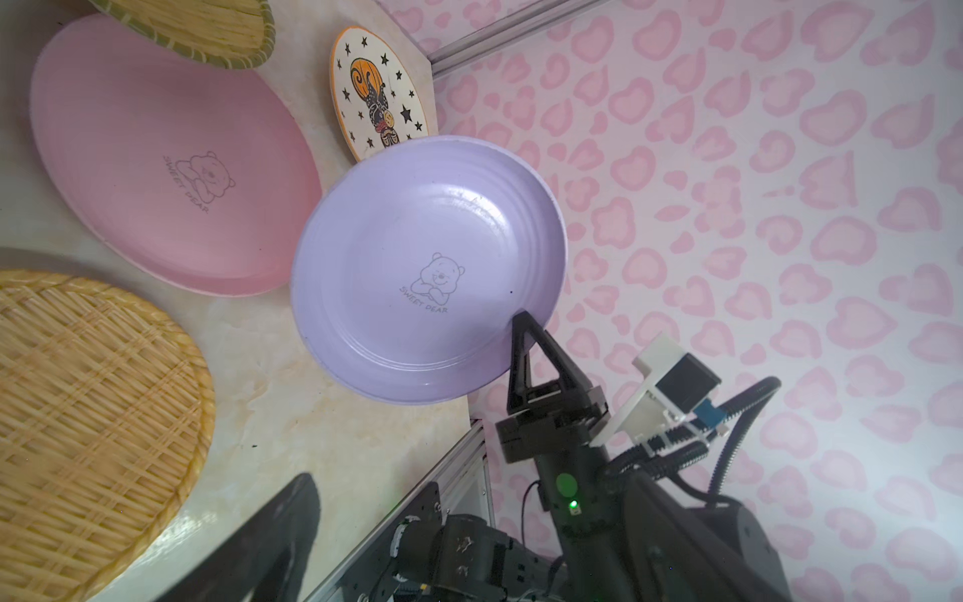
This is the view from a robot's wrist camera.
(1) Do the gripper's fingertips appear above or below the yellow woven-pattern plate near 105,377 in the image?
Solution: below
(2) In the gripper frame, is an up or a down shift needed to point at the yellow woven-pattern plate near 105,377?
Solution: down
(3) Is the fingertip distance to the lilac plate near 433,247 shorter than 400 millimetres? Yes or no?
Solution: yes
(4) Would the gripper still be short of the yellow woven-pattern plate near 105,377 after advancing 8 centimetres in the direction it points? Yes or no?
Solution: yes
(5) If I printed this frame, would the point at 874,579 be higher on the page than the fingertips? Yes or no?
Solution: no
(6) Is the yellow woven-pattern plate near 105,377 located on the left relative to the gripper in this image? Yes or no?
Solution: yes
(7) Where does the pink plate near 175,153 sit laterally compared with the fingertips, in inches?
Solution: left: 9.2
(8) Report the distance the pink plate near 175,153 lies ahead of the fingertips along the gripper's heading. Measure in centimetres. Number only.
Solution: 22.5
